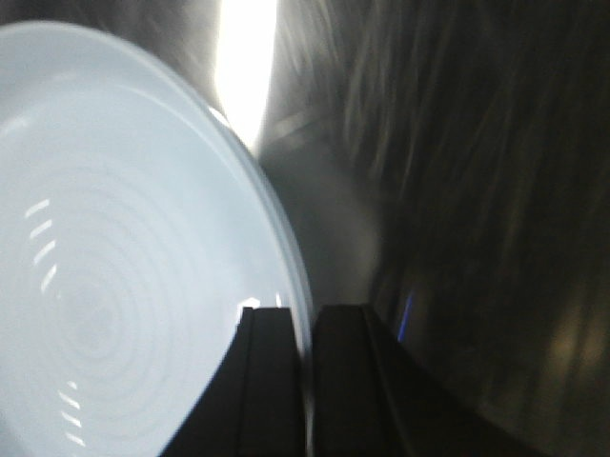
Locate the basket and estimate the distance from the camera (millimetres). Basket not found.
